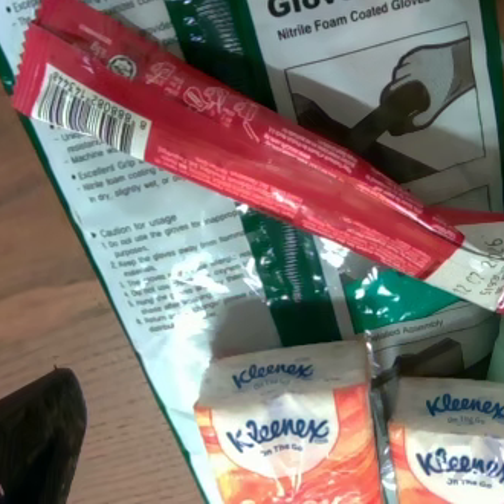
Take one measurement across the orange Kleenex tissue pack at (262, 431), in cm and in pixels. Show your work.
Real size ≈ 4.9 cm
Edge pixels: (203, 438), (371, 420)
Size in the image = √((371 - 203)² + (438 - 420)²) = 169 px
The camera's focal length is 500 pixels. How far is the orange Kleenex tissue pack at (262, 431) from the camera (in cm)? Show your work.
Distance = focal length × real size / size in the image = 500 × 4.9 / 169 = 14.5 cm
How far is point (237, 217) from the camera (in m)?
0.147
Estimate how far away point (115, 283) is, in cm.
15.7
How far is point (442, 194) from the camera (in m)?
0.145
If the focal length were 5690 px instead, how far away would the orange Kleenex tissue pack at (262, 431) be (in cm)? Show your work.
Distance = focal length × real size / size in the image = 5690 × 4.9 / 169 = 165.0 cm
